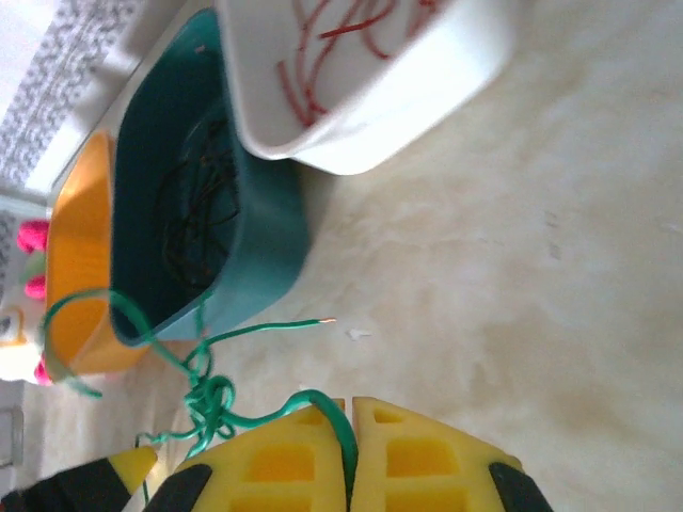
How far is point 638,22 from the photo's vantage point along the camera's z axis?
0.574ft

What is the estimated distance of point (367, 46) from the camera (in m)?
0.278

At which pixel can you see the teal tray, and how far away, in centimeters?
(272,229), 24.8 centimeters

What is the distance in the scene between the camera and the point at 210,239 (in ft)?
1.164

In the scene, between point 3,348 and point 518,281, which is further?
point 3,348

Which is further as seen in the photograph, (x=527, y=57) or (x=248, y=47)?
(x=248, y=47)

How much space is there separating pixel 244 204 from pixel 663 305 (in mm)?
190

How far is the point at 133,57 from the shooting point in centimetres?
60.1

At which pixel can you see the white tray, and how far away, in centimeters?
(415, 91), 19.4 centimeters

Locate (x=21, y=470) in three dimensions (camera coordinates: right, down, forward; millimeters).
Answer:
(-442, 291, 574)

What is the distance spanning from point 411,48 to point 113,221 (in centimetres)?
28.0

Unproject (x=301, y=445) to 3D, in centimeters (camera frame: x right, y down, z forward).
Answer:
(-0.7, 3.1, 7.0)

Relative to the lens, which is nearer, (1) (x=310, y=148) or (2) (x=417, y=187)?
(1) (x=310, y=148)

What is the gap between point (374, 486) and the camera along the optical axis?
0.191ft

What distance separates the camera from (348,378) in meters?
0.238

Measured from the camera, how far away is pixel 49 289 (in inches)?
17.34

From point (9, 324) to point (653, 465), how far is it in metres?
0.593

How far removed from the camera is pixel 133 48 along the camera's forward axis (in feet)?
1.929

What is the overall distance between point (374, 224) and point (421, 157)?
0.152 feet
